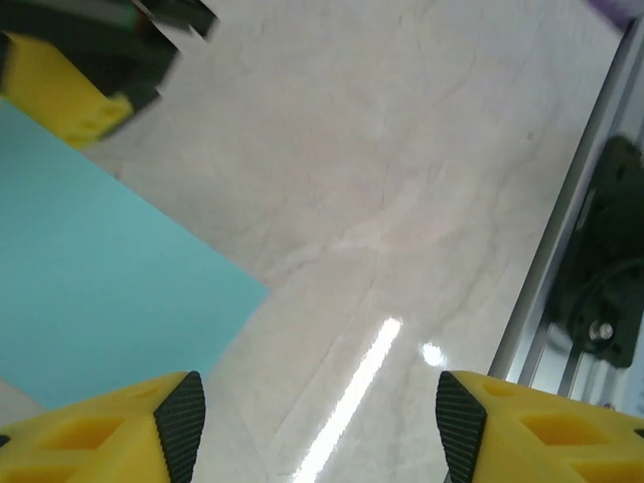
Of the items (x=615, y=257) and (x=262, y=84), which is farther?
(x=615, y=257)

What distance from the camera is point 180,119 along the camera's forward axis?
22.4 centimetres

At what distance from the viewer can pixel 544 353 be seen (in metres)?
0.261

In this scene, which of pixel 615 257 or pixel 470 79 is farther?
pixel 470 79

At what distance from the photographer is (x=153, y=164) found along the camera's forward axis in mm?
211

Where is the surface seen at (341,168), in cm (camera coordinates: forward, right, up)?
(25.0, 1.6, 4.7)

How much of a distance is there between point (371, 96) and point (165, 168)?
0.150 metres

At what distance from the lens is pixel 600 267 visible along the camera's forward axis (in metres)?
0.287

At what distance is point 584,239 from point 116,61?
31.6 cm

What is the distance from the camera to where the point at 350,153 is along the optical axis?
0.839 feet

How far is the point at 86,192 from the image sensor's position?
0.194 m

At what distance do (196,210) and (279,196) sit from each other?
4.7cm

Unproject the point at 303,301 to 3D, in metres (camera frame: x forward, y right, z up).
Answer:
(0.217, -0.007, -0.032)

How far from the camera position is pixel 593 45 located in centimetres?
39.1

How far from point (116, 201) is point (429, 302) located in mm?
185

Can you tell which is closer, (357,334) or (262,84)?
(357,334)

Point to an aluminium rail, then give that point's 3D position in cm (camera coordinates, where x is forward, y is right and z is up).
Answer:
(560, 249), at (29.2, 18.3, -0.5)

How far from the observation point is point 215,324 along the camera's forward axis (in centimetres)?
19.8
